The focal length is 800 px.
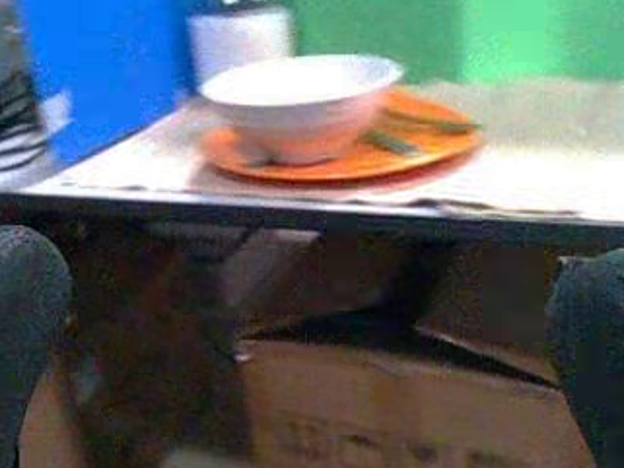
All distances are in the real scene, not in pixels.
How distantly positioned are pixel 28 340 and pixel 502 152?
1.942 feet

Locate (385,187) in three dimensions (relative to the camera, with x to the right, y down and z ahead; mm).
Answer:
(53, -34, 589)

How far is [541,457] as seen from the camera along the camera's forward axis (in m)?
0.688

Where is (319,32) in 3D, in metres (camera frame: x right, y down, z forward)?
(0.007, -0.217, 0.853)

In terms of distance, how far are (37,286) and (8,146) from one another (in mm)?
719

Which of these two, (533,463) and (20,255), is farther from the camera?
(533,463)

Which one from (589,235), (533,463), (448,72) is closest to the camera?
(589,235)

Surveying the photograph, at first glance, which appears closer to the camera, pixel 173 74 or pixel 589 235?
pixel 589 235

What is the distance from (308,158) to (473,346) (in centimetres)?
21.6

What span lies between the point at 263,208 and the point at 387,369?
214 millimetres

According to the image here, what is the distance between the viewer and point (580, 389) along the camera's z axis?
3.83 inches

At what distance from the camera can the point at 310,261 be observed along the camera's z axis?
78.9 cm

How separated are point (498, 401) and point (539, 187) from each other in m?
0.204

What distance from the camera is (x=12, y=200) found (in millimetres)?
653

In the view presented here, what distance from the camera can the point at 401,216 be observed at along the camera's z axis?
54.7 centimetres

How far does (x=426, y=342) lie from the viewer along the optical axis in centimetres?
71.2

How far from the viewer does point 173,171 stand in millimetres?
661

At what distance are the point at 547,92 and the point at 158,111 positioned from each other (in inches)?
15.04

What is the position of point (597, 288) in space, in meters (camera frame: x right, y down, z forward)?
(0.033, 0.006, 0.094)

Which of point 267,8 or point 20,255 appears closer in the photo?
point 20,255

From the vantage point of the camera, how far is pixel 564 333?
10.2cm

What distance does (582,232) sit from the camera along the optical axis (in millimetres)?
517

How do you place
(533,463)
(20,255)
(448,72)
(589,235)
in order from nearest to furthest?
(20,255) < (589,235) < (533,463) < (448,72)
